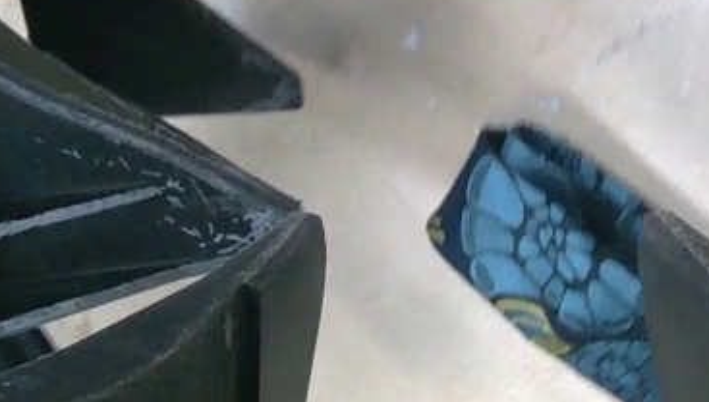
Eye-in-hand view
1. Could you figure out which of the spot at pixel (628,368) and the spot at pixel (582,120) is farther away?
the spot at pixel (582,120)
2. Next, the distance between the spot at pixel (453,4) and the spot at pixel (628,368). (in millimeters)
approximately 127 millimetres
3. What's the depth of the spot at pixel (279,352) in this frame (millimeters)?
approximately 123 millimetres
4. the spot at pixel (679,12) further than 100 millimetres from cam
yes
